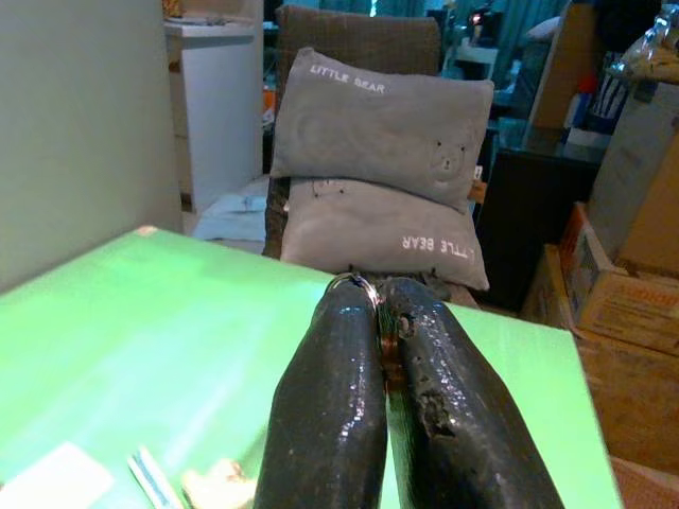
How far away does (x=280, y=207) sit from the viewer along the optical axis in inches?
34.65

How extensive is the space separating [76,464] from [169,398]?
76 millimetres

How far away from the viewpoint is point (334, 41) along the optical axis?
2.826 feet

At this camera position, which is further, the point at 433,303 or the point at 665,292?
the point at 665,292

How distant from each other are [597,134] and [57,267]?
125.7 cm

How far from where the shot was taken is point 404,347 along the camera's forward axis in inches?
2.73

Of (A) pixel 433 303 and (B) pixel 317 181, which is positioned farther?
(B) pixel 317 181

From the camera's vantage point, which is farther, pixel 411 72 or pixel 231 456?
pixel 411 72

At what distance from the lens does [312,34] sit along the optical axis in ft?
2.809

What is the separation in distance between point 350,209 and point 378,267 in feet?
0.403

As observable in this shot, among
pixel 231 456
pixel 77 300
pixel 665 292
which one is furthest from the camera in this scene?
pixel 665 292

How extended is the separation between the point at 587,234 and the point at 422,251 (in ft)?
1.347

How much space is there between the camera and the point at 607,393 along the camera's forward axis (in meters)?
0.857

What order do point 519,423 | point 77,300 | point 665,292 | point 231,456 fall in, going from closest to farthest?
point 519,423, point 231,456, point 77,300, point 665,292

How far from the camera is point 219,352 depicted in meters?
0.408

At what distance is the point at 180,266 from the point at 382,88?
19.96 inches

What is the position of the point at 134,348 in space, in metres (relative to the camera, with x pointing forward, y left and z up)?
(0.406, 0.194, -0.094)

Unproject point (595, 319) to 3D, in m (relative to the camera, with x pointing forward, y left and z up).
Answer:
(0.811, -0.486, -0.135)

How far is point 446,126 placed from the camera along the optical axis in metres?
0.798

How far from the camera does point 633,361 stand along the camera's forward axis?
80.4 centimetres

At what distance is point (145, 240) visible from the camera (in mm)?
592

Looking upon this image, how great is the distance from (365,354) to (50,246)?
0.556m

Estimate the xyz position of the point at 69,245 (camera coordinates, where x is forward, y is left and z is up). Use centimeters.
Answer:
(52.7, 33.2, 0.4)
